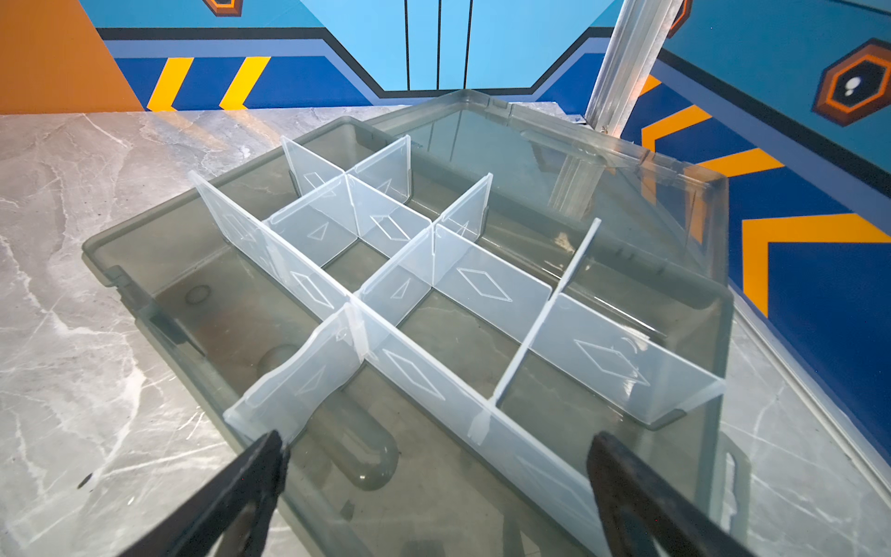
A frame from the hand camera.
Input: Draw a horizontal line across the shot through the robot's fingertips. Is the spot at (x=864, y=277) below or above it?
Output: Above.
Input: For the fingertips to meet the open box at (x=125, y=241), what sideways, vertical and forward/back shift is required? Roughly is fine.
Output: Left 0.18 meters / up 0.02 meters / forward 0.11 meters.
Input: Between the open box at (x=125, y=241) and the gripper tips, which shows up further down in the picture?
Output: The gripper tips.
